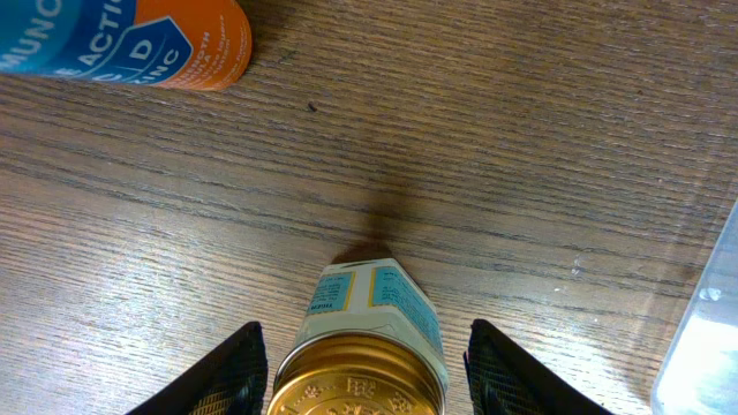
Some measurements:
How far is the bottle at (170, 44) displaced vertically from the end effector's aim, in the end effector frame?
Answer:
0.069 m up
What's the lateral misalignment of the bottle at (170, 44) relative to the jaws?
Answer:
0.038 m left
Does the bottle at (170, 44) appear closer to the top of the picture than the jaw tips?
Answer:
yes
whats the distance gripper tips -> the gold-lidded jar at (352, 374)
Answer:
0.024 m
